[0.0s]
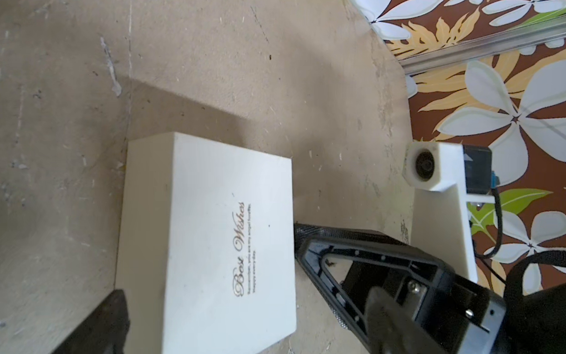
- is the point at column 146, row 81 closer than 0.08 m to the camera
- no
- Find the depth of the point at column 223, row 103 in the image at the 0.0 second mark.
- about 0.195 m
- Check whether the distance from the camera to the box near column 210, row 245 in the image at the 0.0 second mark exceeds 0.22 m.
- no
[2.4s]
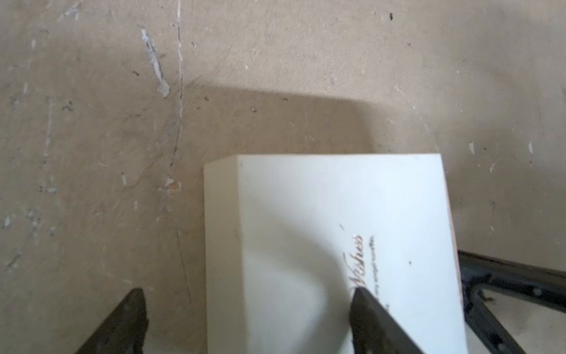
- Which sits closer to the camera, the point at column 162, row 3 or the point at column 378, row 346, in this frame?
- the point at column 378, row 346
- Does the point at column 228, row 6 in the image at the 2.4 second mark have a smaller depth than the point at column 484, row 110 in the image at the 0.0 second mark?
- yes
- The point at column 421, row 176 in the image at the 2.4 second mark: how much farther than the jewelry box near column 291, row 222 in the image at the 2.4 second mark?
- about 0.031 m
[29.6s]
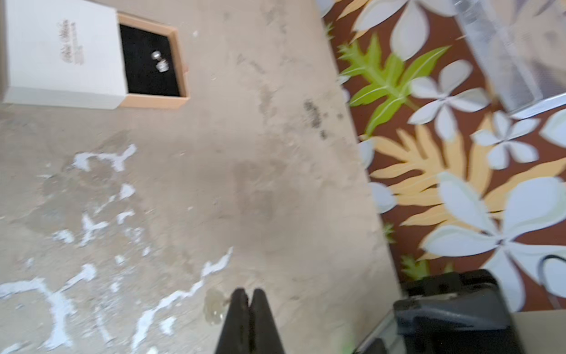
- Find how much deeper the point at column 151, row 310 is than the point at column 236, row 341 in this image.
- about 0.220 m
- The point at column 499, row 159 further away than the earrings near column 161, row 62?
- yes
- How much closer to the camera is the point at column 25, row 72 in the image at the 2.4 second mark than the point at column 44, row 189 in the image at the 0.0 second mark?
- 0.020 m
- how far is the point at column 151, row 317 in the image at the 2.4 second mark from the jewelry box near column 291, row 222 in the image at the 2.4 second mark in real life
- about 0.059 m
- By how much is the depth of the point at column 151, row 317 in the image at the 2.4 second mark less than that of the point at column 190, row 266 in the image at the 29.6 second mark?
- 0.228 m
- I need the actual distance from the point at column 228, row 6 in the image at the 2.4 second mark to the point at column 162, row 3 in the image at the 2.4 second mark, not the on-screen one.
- about 0.029 m
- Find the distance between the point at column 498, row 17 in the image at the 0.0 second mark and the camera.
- about 0.601 m
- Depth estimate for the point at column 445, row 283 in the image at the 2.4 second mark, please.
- about 0.126 m
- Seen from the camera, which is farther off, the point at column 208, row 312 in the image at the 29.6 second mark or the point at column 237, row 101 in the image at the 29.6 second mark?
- the point at column 237, row 101 in the image at the 29.6 second mark
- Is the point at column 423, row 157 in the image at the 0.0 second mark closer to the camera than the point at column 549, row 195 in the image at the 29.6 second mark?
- yes
